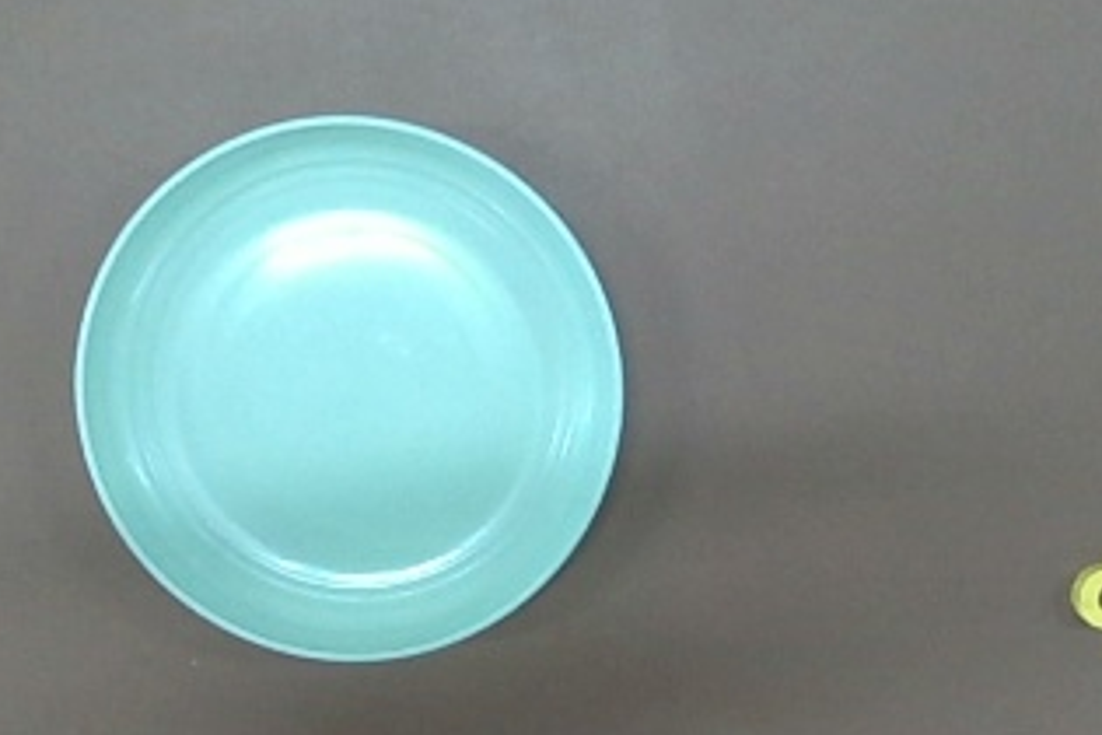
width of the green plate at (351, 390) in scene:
7.8 inches.
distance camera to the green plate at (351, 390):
20.0 inches.
